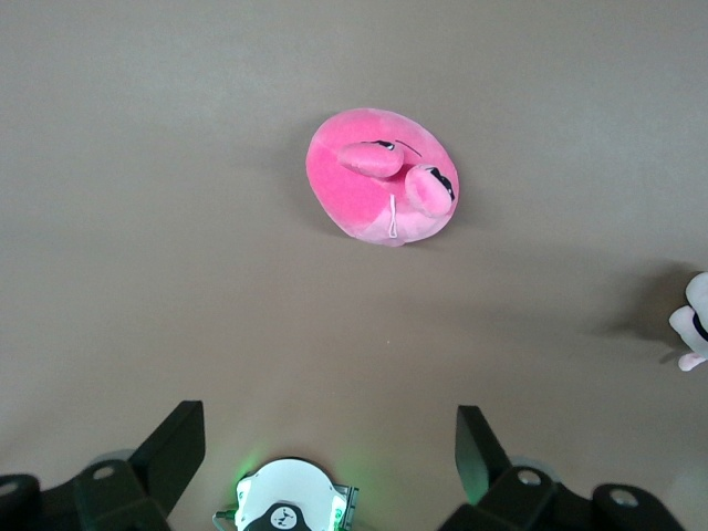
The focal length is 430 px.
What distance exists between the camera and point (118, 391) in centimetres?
68.5

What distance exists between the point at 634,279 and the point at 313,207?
0.462 m

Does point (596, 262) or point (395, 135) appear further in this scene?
point (596, 262)

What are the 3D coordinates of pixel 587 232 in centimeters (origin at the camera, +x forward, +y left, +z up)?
(58.7, -31.8, 5.1)

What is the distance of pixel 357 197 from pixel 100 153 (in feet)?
1.283

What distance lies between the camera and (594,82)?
0.540 m

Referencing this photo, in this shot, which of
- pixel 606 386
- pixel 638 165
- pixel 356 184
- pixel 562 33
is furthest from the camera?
pixel 606 386

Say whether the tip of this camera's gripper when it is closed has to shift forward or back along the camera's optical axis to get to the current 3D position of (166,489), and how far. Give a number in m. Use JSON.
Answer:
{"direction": "back", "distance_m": 0.040}

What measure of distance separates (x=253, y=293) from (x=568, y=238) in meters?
0.452

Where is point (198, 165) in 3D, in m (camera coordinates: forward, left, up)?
(0.589, 0.219, 0.145)

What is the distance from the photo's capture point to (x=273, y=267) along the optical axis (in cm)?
61.9

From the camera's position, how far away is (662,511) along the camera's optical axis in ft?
0.309

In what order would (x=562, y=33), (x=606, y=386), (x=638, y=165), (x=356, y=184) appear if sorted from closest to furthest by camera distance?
(x=356, y=184)
(x=562, y=33)
(x=638, y=165)
(x=606, y=386)

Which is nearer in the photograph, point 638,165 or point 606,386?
point 638,165

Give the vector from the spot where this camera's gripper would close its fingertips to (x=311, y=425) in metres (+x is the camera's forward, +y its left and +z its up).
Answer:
(0.518, 0.063, -0.185)

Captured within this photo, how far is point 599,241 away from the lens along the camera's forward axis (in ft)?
1.933

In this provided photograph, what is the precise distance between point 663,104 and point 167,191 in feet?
2.189

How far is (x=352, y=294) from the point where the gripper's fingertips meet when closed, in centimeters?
46.1

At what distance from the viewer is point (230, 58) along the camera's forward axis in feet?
1.814

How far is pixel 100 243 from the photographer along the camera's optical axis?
62.4 cm

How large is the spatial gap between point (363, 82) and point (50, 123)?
0.434 metres

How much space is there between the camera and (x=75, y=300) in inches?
25.54

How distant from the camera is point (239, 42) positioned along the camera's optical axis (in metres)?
0.548

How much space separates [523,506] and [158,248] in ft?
2.048

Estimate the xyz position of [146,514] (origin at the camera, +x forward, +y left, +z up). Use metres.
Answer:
(0.086, 0.043, -0.050)

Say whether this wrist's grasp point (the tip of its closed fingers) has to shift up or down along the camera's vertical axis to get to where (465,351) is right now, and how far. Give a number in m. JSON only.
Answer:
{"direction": "down", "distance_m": 0.058}

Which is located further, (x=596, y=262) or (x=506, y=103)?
(x=596, y=262)
